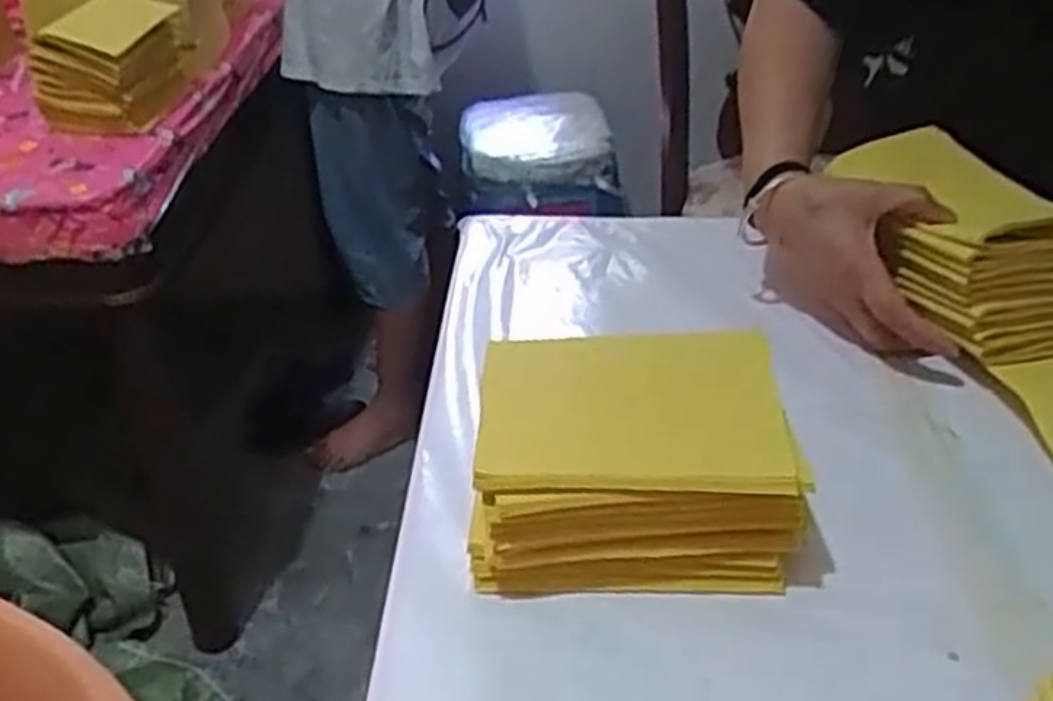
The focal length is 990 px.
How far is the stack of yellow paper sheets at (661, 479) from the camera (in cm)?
54.1
